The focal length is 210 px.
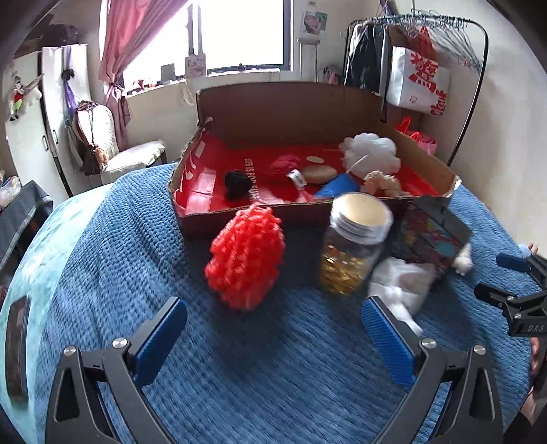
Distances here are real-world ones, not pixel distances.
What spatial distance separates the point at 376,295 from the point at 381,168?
199 millimetres

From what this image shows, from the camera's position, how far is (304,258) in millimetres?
186

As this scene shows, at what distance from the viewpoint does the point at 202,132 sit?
0.31 meters

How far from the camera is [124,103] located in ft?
4.16

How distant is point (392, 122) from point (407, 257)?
975mm

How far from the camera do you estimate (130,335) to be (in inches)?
4.71

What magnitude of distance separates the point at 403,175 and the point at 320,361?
0.981 ft

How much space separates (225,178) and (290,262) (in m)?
0.13

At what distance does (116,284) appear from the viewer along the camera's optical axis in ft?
0.51

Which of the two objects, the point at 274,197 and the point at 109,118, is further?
the point at 109,118

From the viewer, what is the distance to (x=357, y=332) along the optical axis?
13.0cm

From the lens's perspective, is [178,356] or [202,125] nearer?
[178,356]

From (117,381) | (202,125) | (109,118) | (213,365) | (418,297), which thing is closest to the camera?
(117,381)

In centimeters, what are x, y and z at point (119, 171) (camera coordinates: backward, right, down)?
(-112.0, -102.9, -36.1)

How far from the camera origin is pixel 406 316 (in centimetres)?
11.6

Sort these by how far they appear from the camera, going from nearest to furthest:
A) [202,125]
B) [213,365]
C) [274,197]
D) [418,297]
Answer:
1. [213,365]
2. [418,297]
3. [274,197]
4. [202,125]

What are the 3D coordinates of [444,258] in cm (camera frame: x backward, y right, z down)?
(-13.4, 14.3, 2.7)

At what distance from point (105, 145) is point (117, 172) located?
1.153 ft

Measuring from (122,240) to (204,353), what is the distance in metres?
0.17

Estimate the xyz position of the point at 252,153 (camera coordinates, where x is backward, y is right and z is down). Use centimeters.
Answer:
(-37.0, -3.7, -12.5)

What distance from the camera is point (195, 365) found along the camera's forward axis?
0.362ft

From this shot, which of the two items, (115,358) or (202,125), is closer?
(115,358)

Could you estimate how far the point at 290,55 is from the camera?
130.9 centimetres
